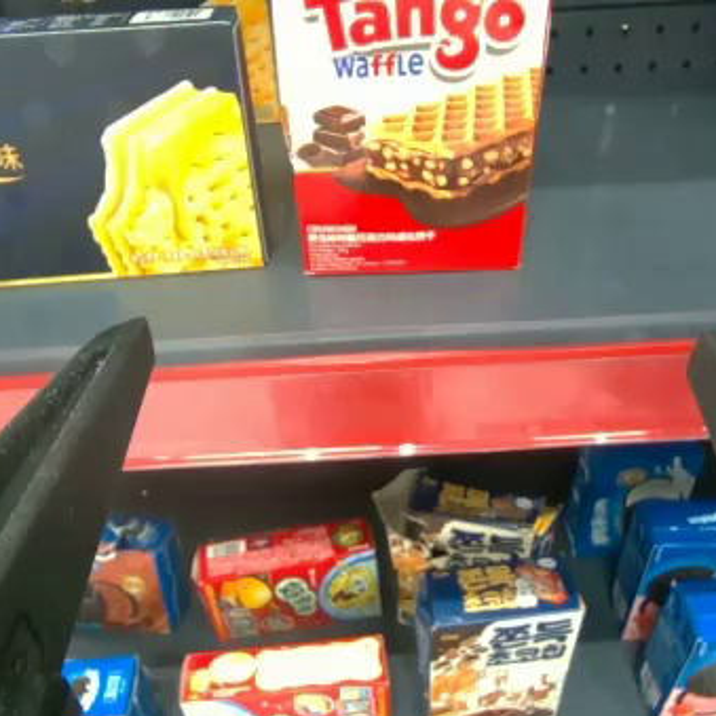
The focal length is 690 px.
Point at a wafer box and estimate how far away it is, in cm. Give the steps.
Location: (417, 129)
Edge pixels: (288, 137), (537, 137)
Size in pixels = 537 - 288 = 249 px
Real size: about 9.1 cm
Depth = focal length * real size / size in pixels = 690 * 9.1 / 249 = 25.2 cm
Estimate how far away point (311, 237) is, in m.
0.273
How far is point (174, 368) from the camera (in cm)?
24.9
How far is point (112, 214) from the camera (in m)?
0.269
